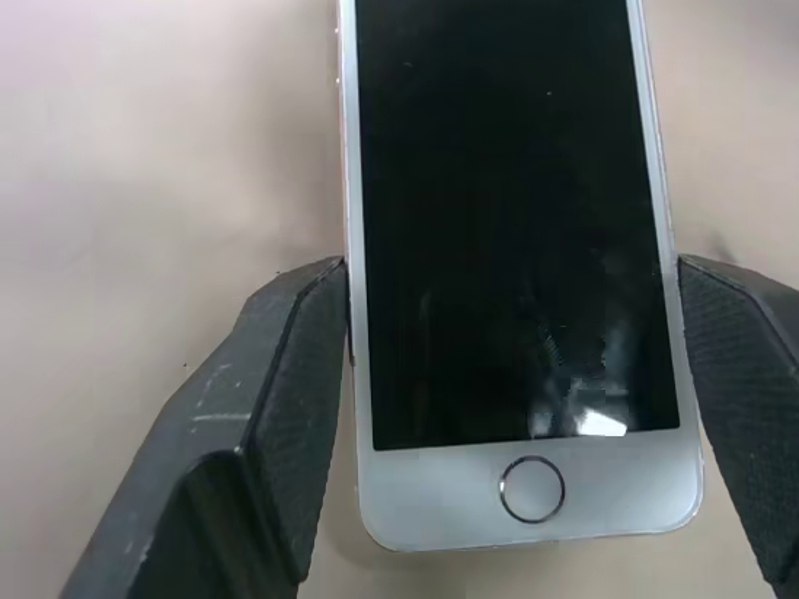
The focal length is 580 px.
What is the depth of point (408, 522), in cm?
9.1
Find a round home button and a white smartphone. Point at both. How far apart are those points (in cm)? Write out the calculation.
Round home button: pixel (531, 486), depth ≈ 9.3 cm
White smartphone: pixel (526, 401), depth ≈ 9.5 cm
Gap across the image ≈ 1.4 cm
Depth gap = 9.5 − 9.3 = 0.2 cm
Distance = √(gap across the image² + depth gap²) = √(1.4² + 0.2²) = 1.4 cm
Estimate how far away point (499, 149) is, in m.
0.103
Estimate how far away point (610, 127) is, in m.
0.105
